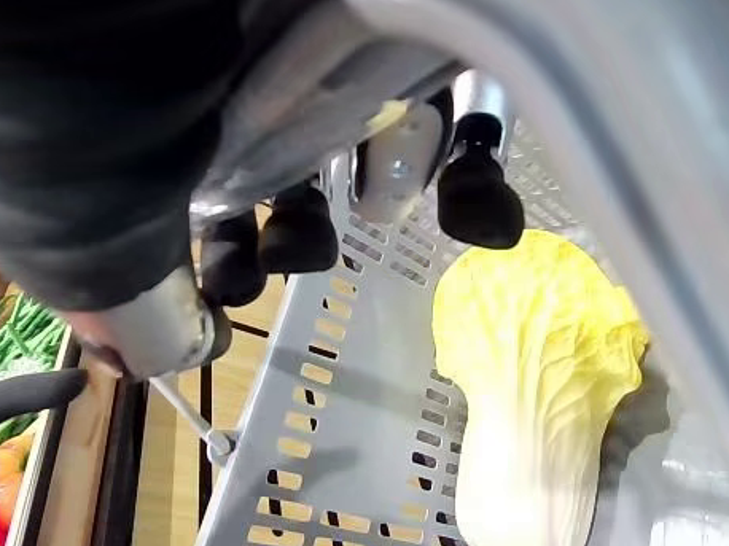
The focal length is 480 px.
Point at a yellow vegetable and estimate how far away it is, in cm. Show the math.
Location: (538, 339)
Endpoints: (468, 541), (570, 242)
Apparent span = sqrt((570 - 468)^2 + (541 - 242)^2) = 316 px
True span ≈ 16.7 cm
Distance = focal length * true span / apparent span = 480 * 16.7 / 316 = 25.4 cm
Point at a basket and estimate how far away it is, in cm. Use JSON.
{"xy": [333, 495], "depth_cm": 25.3}
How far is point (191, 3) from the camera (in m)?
0.053
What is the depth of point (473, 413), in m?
0.262
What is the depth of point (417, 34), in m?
0.060
